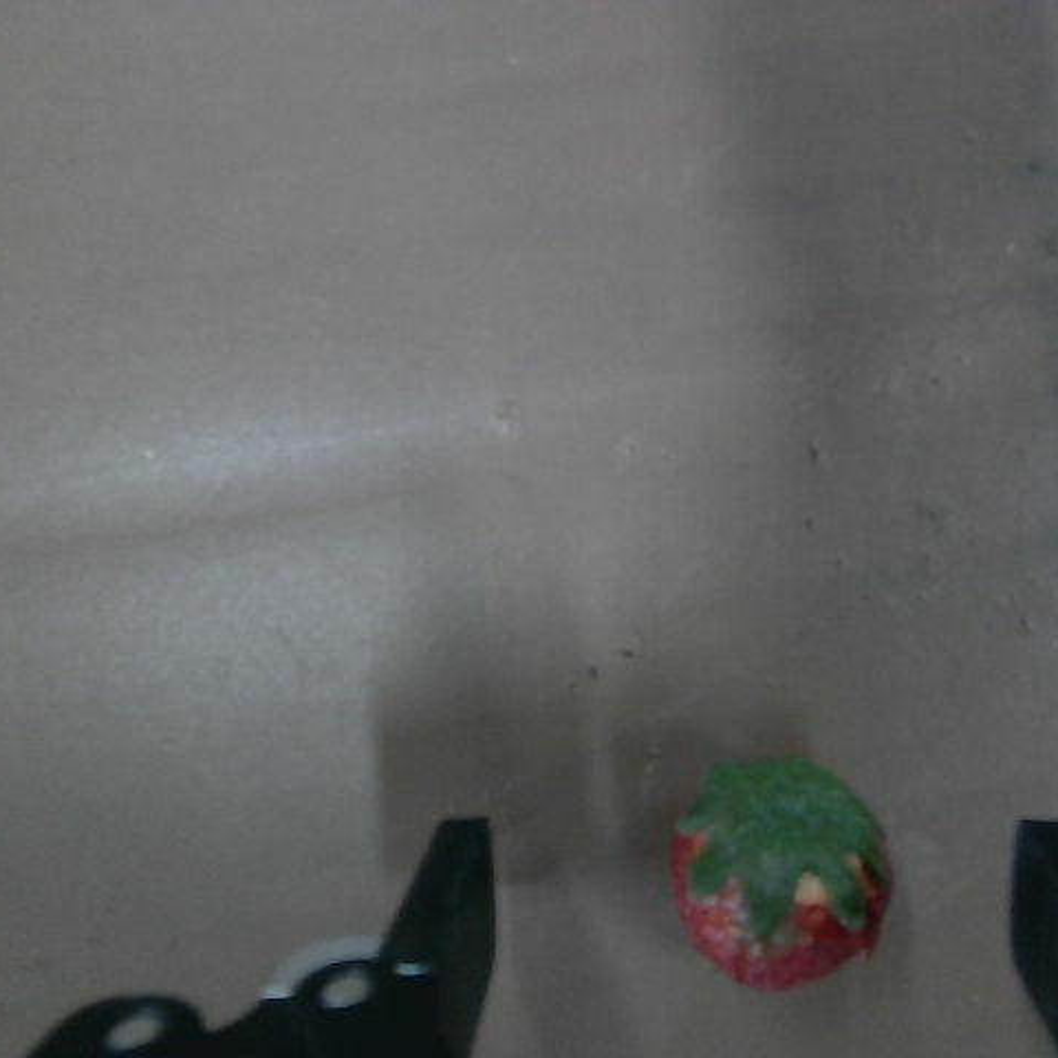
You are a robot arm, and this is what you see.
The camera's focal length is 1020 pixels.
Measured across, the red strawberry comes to 2.8 centimetres.
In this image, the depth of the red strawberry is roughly 12.7 centimetres.
